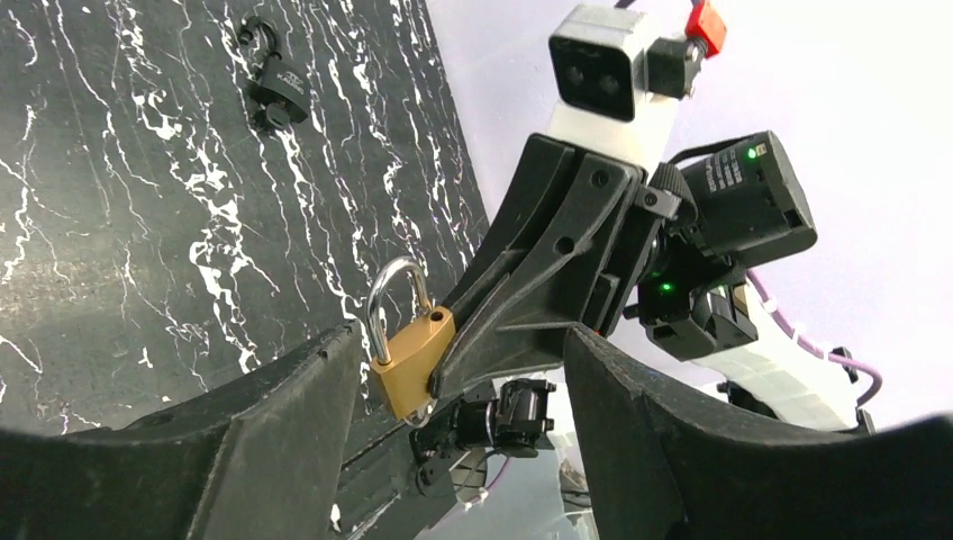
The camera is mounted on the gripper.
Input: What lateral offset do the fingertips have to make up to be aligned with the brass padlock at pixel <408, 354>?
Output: 2 centimetres to the left
